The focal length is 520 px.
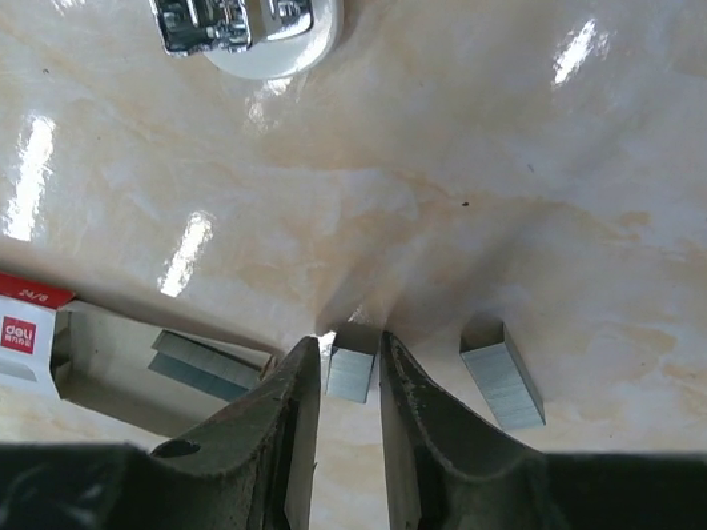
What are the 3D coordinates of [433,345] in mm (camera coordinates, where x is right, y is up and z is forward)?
(23, -23, 146)

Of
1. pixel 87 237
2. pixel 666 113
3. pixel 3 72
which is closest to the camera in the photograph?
pixel 666 113

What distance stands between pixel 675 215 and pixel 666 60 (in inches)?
1.32

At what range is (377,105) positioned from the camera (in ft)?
0.365

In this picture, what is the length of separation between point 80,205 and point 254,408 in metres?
0.088

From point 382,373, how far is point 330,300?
0.026m

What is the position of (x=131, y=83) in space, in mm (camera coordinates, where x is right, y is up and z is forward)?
(-51, 41, 120)

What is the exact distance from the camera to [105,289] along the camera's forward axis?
16.0 cm

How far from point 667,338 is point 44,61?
0.164m

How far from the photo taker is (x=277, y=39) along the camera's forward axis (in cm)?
9.8

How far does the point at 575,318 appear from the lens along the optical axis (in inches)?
5.18

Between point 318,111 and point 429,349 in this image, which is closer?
point 318,111

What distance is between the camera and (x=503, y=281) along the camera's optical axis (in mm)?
130

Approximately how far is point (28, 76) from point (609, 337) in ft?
0.513

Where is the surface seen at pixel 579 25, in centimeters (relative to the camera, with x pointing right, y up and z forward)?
(4.1, 4.4, 9.5)

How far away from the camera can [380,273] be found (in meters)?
0.136

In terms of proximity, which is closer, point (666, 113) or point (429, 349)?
point (666, 113)

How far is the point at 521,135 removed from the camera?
10.8 centimetres

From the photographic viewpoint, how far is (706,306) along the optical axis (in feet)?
0.400

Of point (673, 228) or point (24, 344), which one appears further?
point (24, 344)

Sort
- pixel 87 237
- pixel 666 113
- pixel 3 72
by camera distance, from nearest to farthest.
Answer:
pixel 666 113 < pixel 3 72 < pixel 87 237

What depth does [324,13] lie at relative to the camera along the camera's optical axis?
0.308ft

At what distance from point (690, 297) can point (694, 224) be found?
0.020m
